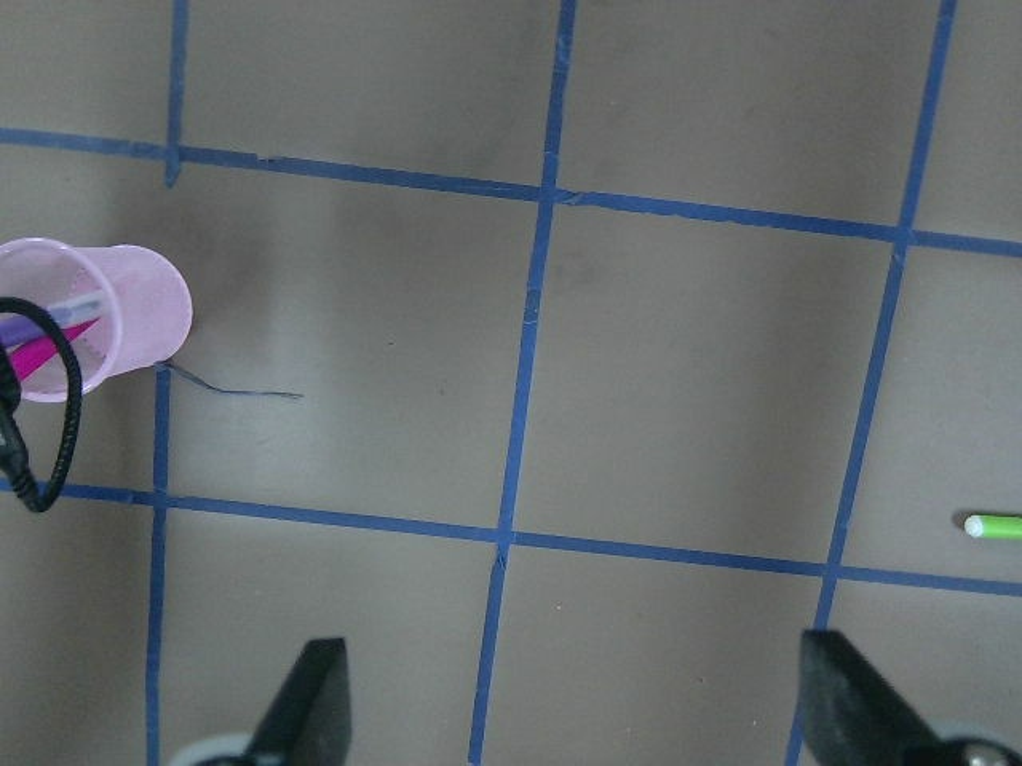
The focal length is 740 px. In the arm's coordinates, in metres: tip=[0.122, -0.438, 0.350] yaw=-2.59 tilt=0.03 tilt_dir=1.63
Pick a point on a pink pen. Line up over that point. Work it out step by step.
Pink pen: pixel (37, 351)
Spot straight below the gripper: (540, 405)
Gap right in the image ≈ -0.285 m
Gap up in the image ≈ 0.048 m
Image right, in the arm's axes = (cos(yaw), sin(yaw)) = (cos(-2.59), sin(-2.59)) = (-0.852, -0.524)
Image up, in the arm's axes = (-sin(yaw), cos(yaw)) = (0.524, -0.852)
Move = gap right × image right + gap up × image up = -0.285 × (-0.852, -0.524) + 0.048 × (0.524, -0.852) = (0.268, 0.108) m
Goal = tip + move = (0.122, -0.438) + (0.268, 0.108) = (0.390, -0.330) m
Distance to move = √(0.268² + 0.108²) = 0.289 m
Already lined up (within 0.02 m)? 0.289 ≥ 0.02, so no
